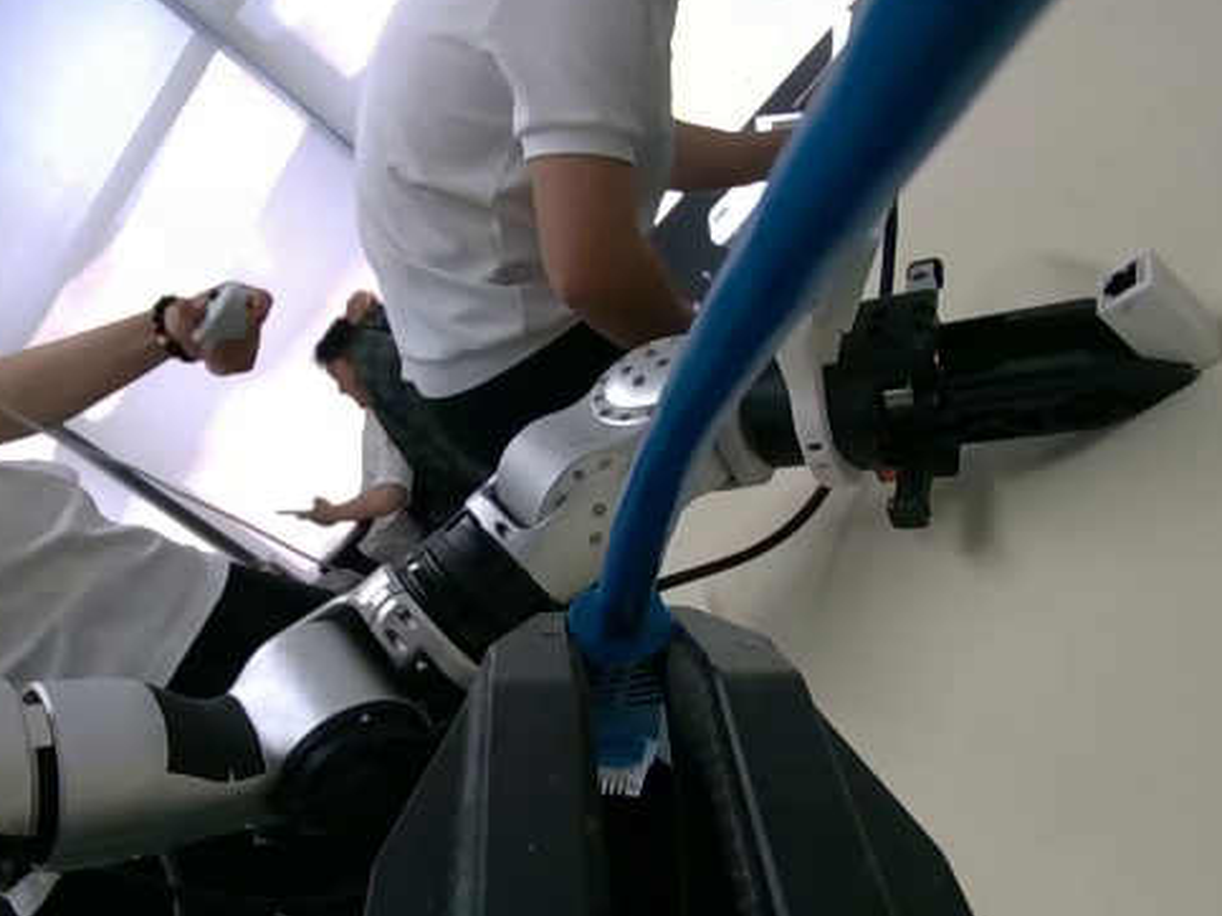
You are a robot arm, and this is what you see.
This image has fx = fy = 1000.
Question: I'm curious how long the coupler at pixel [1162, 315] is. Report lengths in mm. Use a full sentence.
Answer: At full length, the coupler at pixel [1162, 315] measures close to 41 millimeters.

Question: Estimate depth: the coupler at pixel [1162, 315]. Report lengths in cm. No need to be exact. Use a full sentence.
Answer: Relative to the camera, the coupler at pixel [1162, 315] sits at a depth of 29 centimeters.

